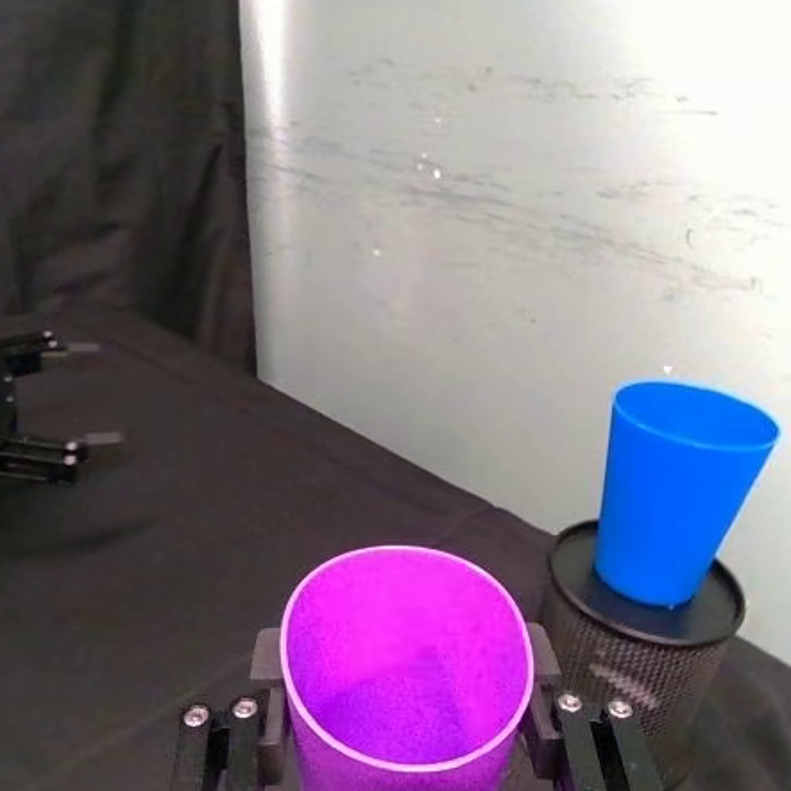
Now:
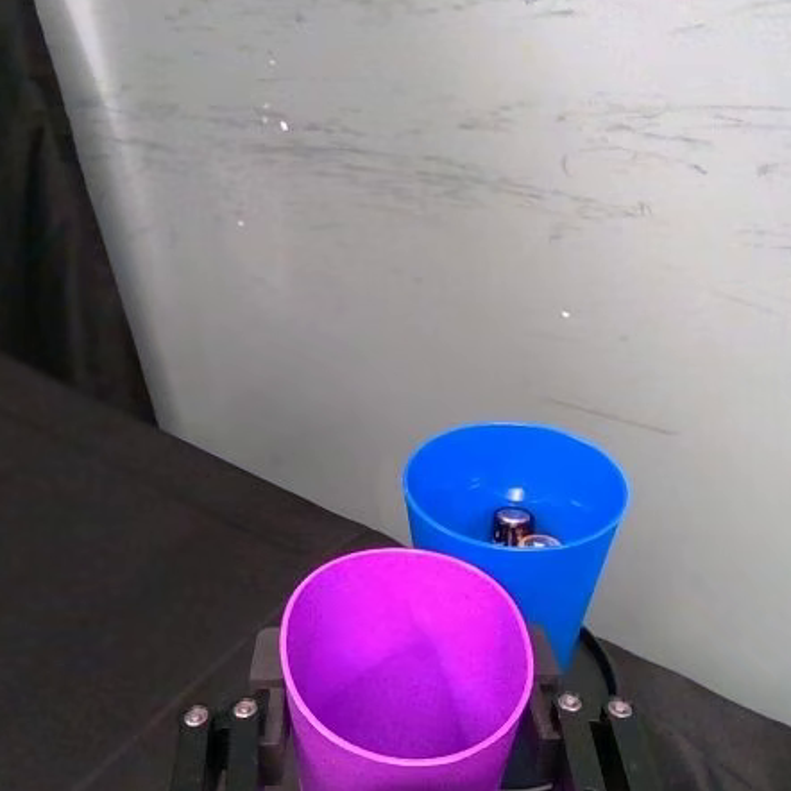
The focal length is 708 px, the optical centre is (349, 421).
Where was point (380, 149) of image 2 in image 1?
[521, 204]
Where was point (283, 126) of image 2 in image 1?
[436, 174]
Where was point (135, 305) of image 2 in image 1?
[256, 313]
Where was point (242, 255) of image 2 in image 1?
[371, 280]
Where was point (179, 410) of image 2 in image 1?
hidden
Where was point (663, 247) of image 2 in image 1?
[768, 319]
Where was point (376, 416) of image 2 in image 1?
[469, 441]
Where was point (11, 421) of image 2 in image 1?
[176, 379]
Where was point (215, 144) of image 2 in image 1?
[368, 181]
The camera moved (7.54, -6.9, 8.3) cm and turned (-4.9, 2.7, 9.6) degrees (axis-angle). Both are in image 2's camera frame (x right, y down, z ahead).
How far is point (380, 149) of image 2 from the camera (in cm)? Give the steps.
Match in image 1: (521, 204)
Lens distortion: small
Corrected for the turn = (521, 204) rotated by (4.9, -2.7, -9.6) degrees = (447, 115)
Shift in x = 447 - 380 = 67 px
Pixels from centre = 447 - 349 = 98 px
Depth = (focal length · move right - pixels from centre · move ahead) / shift = (708 · 7.54 - 98 · 8.3) / 67 = (5338.32 - 813.4) / 67 = 4524.92 / 67 = 67.5 cm
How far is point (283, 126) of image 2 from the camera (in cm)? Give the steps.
Match in image 1: (436, 174)
Lens distortion: small
Corrected for the turn = (436, 174) rotated by (4.9, -2.7, -9.6) degrees = (356, 96)
Shift in x = 356 - 283 = 73 px
Pixels from centre = 356 - 349 = 7 px
Depth = (focal length · move right - pixels from centre · move ahead) / shift = (708 · 7.54 - 7 · 8.3) / 73 = (5338.32 - 58.1) / 73 = 5280.22 / 73 = 72.3 cm
